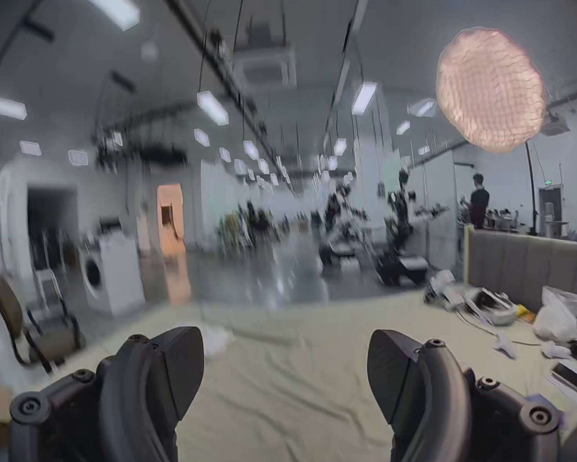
Prompt: Which is closer to the camera if you compare the point at (404, 143) and the point at (256, 266)?
Response: The point at (256, 266).

Prompt: What depth would a depth sensor at the camera report for the point at (372, 74)?
Response: 5.24 m.

Prompt: What's the camera's distance to the point at (280, 189)?
Response: 7.47 m.

Prompt: Need depth of the point at (284, 228) from the camera.
Response: 7.52 m.

Prompt: Where along the depth axis is the point at (236, 197), counting from the camera?
Response: 7.26 m.

